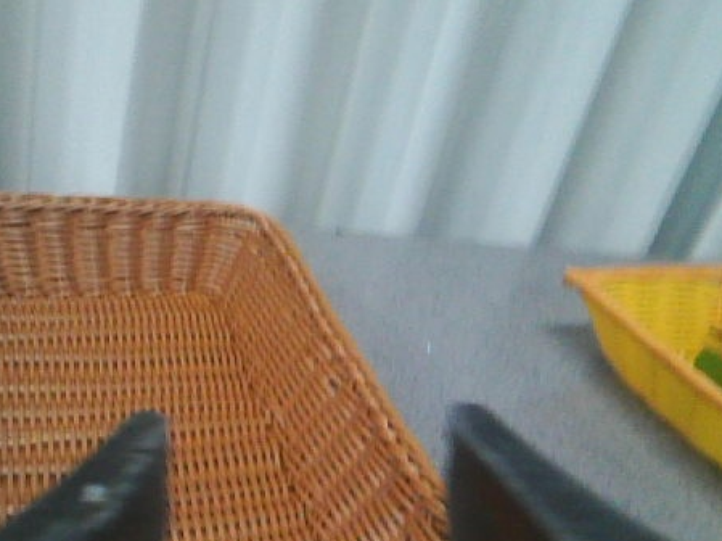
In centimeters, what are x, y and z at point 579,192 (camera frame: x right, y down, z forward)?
(21.7, -7.8, 81.0)

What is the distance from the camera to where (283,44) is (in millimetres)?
660

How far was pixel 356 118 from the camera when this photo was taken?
708 mm

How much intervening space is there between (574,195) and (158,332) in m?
0.489

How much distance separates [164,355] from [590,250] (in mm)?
525

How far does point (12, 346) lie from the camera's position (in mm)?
427

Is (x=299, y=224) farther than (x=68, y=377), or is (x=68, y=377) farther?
(x=299, y=224)

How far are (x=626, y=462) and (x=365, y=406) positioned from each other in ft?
0.676

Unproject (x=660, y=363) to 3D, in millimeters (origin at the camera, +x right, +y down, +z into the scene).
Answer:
(187, 58, 515)

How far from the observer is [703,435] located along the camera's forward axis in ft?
1.646

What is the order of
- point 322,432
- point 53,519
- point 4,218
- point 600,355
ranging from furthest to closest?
point 600,355
point 4,218
point 322,432
point 53,519

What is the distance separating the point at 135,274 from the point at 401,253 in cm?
26.0

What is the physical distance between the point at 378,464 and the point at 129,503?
27.7 cm

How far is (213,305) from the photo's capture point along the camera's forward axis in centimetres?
51.3

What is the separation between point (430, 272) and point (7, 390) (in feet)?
1.213

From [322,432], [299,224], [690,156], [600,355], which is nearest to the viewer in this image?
[322,432]

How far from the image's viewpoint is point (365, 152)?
0.725m

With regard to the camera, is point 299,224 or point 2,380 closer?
point 2,380

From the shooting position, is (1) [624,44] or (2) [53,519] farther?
(1) [624,44]

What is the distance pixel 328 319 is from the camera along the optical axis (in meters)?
0.435

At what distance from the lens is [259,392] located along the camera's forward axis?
1.448ft

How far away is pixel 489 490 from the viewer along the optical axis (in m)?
0.097

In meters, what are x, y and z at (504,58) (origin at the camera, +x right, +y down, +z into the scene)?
(0.126, -0.187, 0.717)
